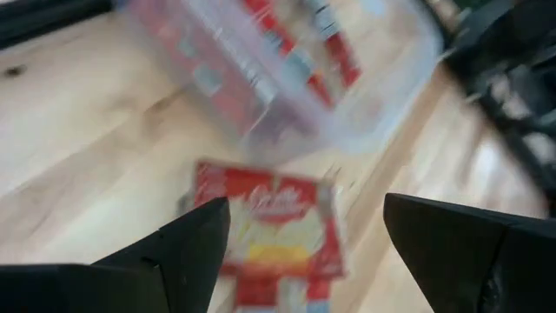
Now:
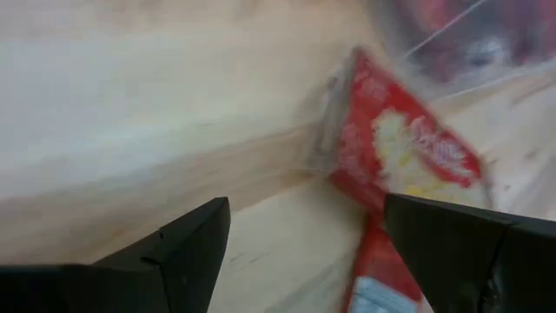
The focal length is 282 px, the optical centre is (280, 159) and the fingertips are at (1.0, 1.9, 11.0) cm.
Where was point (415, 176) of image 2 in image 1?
[255, 237]
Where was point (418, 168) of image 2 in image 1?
[257, 228]
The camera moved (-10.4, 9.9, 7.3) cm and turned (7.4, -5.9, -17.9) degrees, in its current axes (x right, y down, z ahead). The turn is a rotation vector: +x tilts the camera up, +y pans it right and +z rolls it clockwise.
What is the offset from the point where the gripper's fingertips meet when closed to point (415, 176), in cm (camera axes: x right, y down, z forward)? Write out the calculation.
In image 1: (255, 237)
Lens distortion: small
Without the rotation = (255, 237) rotated by (-7.4, 5.9, 17.9) degrees = (254, 269)
Shift in x = 254 - 415 = -161 px
Pixels from centre = 254 - 280 = -26 px
Depth = (focal length * move right - pixels from centre * move ahead) / shift = (282 * (-10.4) - (-26) * 7.3) / (-161) = (-2932.8 - (-189.8)) / (-161) = -2743 / (-161) = 17.0 cm
Right of the camera = (x - centre x) * depth / focal length = (415 - 280) * 17.0 / 282 = 8.1 cm
Down from the camera = (y - centre y) * depth / focal length = (176 - 159) * 17.0 / 282 = 1.0 cm
From the fingertips = (right, down, depth) - fingertips = (8.1, 1.0, 17.0) - (1.0, 1.9, 11.0) = (7.1, -0.9, 6.0) cm
Between the fingers? no
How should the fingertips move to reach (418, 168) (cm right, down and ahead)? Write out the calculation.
In image 1: (257, 228)
Lens distortion: small
Without the rotation = (257, 228) rotated by (-7.4, 5.9, 17.9) degrees = (259, 260)
Shift in x = 259 - 418 = -159 px
Pixels from centre = 259 - 280 = -21 px
Depth = (focal length * move right - pixels from centre * move ahead) / shift = (282 * (-10.4) - (-21) * 7.3) / (-159) = (-2932.8 - (-153.3)) / (-159) = -2779.5 / (-159) = 17.5 cm
Right of the camera = (x - centre x) * depth / focal length = (418 - 280) * 17.5 / 282 = 8.6 cm
Down from the camera = (y - centre y) * depth / focal length = (168 - 159) * 17.5 / 282 = 0.6 cm
From the fingertips = (right, down, depth) - fingertips = (8.6, 0.6, 17.5) - (1.0, 1.9, 11.0) = (7.6, -1.3, 6.5) cm
Between the fingers? no
